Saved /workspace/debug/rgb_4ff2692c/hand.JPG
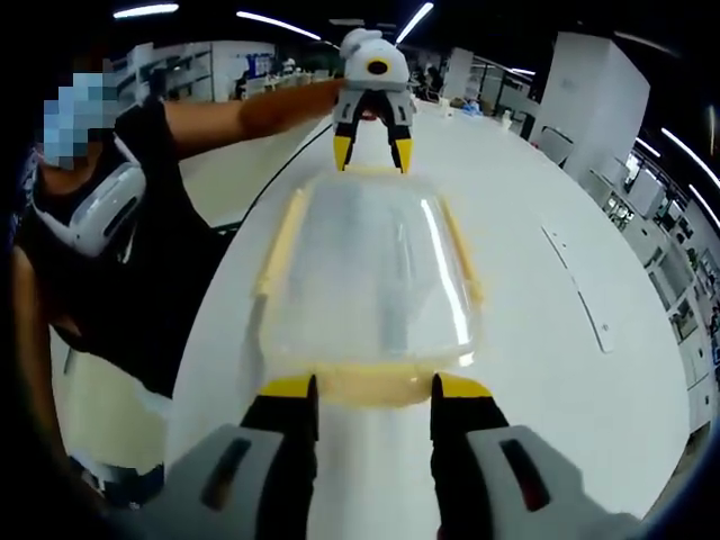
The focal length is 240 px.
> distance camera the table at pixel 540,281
Looking through the camera, the table at pixel 540,281 is about 30.5 centimetres away.
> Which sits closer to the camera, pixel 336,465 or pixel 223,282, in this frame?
For pixel 336,465 versus pixel 223,282, closer to the camera is pixel 336,465.
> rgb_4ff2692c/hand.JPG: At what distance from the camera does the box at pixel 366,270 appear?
The box at pixel 366,270 appears at a camera distance of 23.7 centimetres.
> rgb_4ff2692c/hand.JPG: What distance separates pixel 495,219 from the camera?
Pixel 495,219 has a depth from the camera of 39.8 centimetres.
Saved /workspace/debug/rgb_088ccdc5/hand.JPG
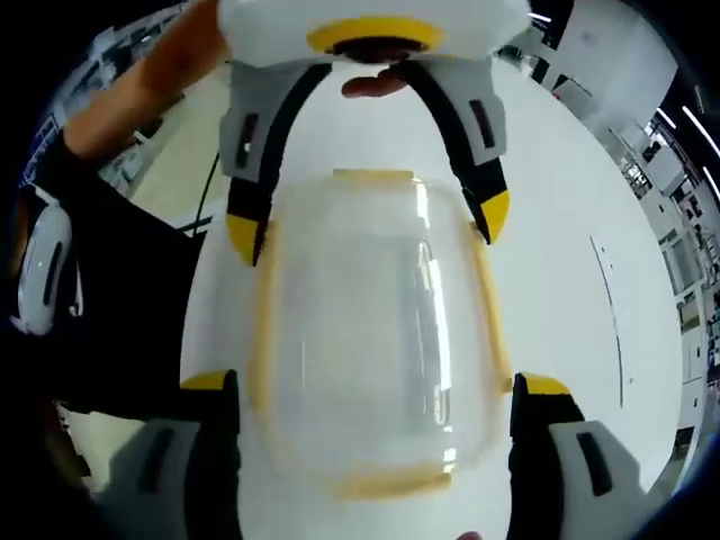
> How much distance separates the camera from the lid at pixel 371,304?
The distance between the lens and the lid at pixel 371,304 is 21.1 centimetres.
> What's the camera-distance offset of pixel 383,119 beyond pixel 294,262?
The distance from the camera to pixel 383,119 exceeds that to pixel 294,262 by 11.5 centimetres.
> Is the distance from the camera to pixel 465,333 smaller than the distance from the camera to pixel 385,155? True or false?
True
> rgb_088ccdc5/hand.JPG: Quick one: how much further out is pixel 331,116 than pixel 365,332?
Measured from the camera, pixel 331,116 sits behind pixel 365,332 by 13.8 centimetres.
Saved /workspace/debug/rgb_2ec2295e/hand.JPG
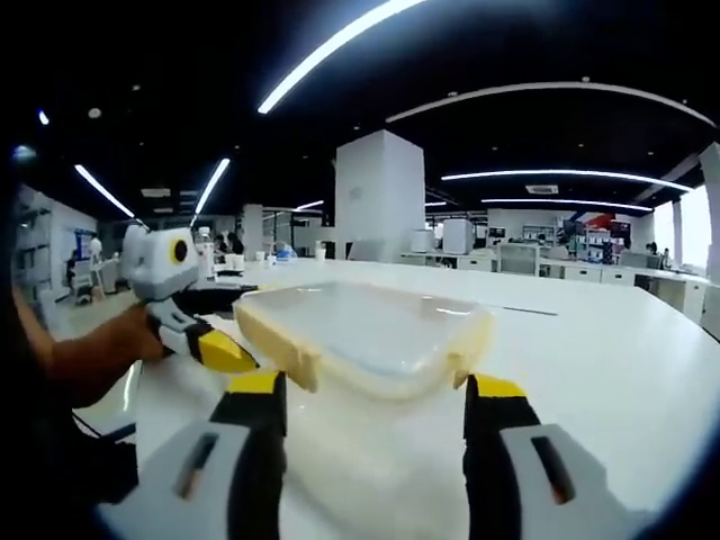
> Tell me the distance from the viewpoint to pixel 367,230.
Pixel 367,230 has a depth from the camera of 344.7 centimetres.
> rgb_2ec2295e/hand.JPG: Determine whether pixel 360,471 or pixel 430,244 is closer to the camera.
Between pixel 360,471 and pixel 430,244, the one closer to the camera is pixel 360,471.
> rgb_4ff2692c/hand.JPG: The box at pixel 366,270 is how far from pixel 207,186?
The distance from pixel 207,186 to the box at pixel 366,270 is 261.0 centimetres.
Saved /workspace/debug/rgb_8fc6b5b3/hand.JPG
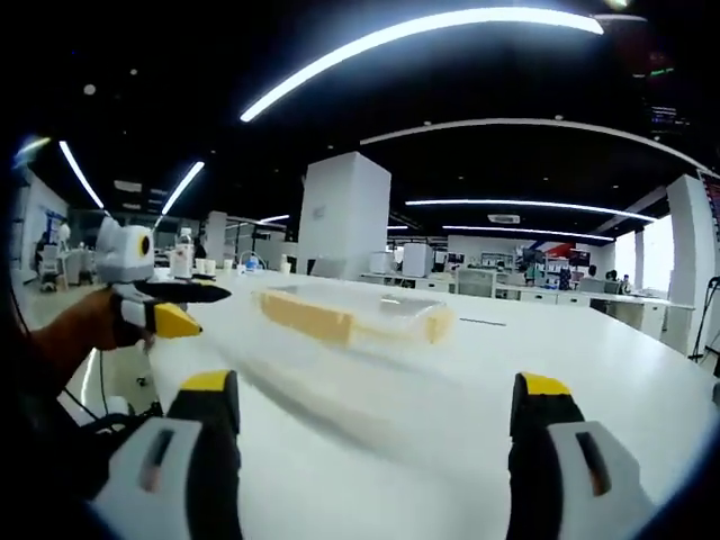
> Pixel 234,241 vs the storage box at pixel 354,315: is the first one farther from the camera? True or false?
True
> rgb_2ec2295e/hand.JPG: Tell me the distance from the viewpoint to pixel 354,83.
As far as I can tell, pixel 354,83 is 214.4 centimetres from the camera.
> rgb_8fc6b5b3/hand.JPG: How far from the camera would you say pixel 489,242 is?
The camera's distance to pixel 489,242 comes out to 500.2 centimetres.
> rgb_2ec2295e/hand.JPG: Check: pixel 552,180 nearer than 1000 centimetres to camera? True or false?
True
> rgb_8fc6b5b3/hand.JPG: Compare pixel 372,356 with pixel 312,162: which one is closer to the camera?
Out of pixel 372,356 and pixel 312,162, closest to the camera is pixel 372,356.
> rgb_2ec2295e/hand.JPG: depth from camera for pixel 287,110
Looking through the camera, pixel 287,110 is about 260.8 centimetres away.
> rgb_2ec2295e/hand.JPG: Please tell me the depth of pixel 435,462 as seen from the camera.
The photo places pixel 435,462 at a depth of 10.6 centimetres.
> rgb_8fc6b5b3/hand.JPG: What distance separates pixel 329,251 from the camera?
The photo places pixel 329,251 at a depth of 349.8 centimetres.
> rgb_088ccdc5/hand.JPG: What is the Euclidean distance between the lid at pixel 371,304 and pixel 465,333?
The lid at pixel 371,304 and pixel 465,333 sit about 9.1 centimetres from each other.
